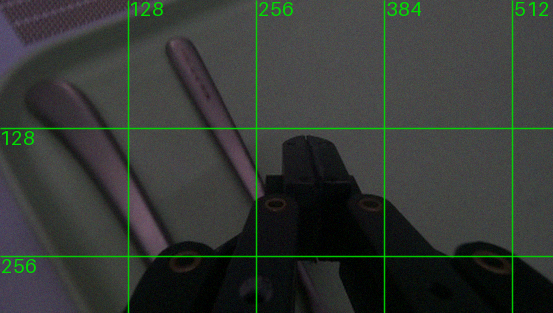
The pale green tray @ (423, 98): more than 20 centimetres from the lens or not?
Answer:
No
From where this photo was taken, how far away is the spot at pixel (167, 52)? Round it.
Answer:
13 centimetres
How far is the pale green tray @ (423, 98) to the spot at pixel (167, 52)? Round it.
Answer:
13 centimetres
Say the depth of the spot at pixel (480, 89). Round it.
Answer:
16 centimetres
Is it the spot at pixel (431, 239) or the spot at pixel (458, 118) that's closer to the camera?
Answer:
The spot at pixel (431, 239)
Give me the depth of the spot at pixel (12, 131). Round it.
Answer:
10 centimetres
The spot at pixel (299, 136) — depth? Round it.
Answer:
12 centimetres
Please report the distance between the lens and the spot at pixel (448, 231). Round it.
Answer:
12 centimetres
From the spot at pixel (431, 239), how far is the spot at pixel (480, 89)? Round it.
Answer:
10 centimetres
